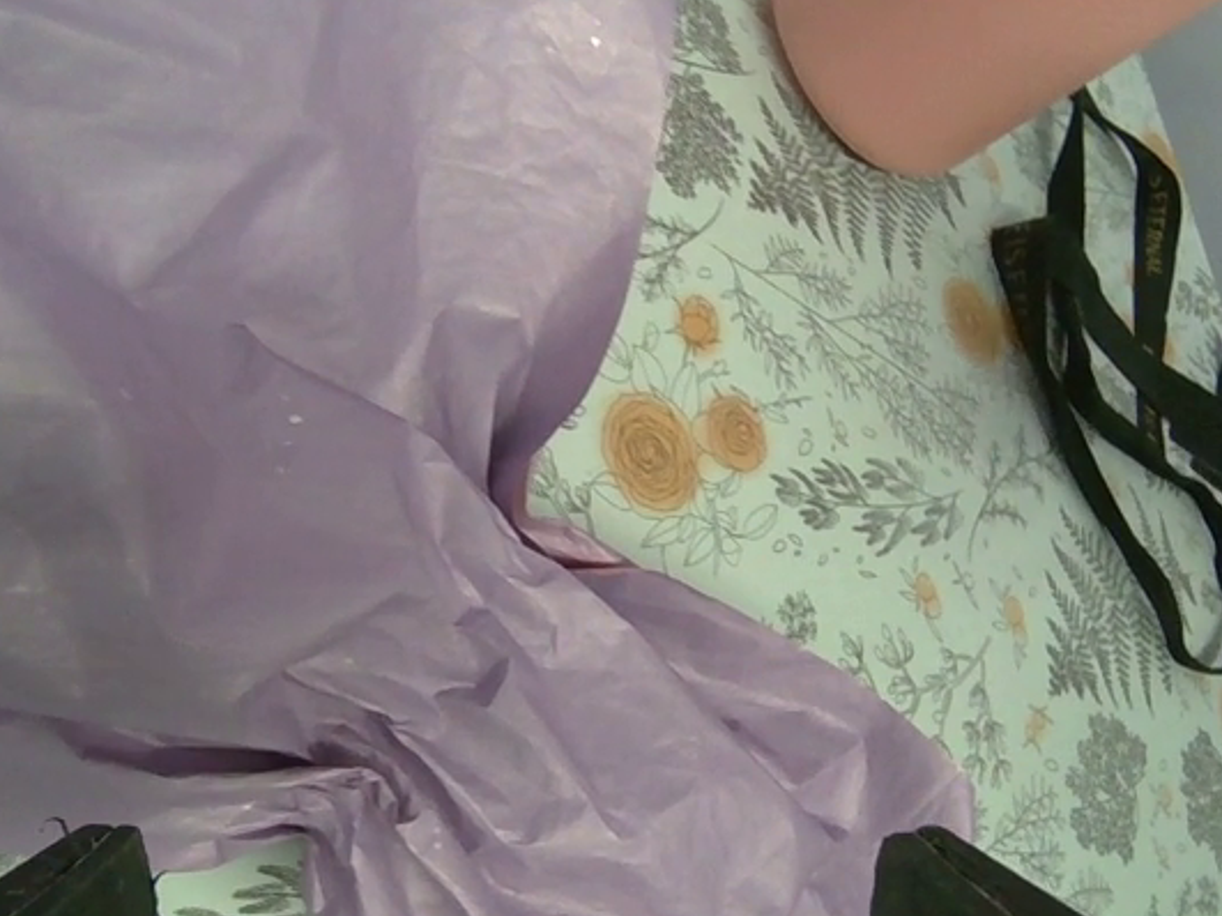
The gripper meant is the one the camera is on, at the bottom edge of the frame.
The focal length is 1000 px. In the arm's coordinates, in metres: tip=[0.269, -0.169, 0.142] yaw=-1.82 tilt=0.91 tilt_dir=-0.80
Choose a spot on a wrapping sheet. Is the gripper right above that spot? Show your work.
Wrapping sheet: at (70, 302)
Going straight down, the gripper lands at: (196, 859)
Gap right in the picture ~ -0.039 m
Gap up in the picture ~ 0.078 m
Picture right, in the arm's axes = (cos(yaw), sin(yaw)) = (cos(-1.82), sin(-1.82)) = (-0.247, -0.969)
Picture up, in the arm's axes = (-sin(yaw), cos(yaw)) = (0.969, -0.247)
Move = gap right * picture right + gap up * picture up = -0.039 * (-0.247, -0.969) + 0.078 * (0.969, -0.247) = (0.085, 0.019) m
Target = tip + move = (0.269, -0.169) + (0.085, 0.019) = (0.354, -0.150) m
Length of the move = sqrt(0.085**2 + 0.019**2) = 0.087 m
Lined up (within 0.02 m)? 0.087 >= 0.02, so no
